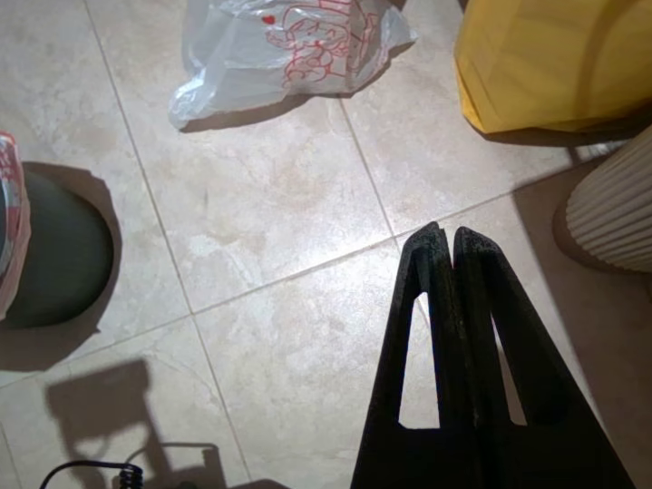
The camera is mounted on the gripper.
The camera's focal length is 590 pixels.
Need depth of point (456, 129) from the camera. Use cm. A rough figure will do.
About 82 centimeters.

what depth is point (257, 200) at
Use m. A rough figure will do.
That's 0.85 meters.

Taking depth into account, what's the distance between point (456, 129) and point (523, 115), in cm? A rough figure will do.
About 13 centimeters.

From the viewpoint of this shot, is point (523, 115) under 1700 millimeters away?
Yep.

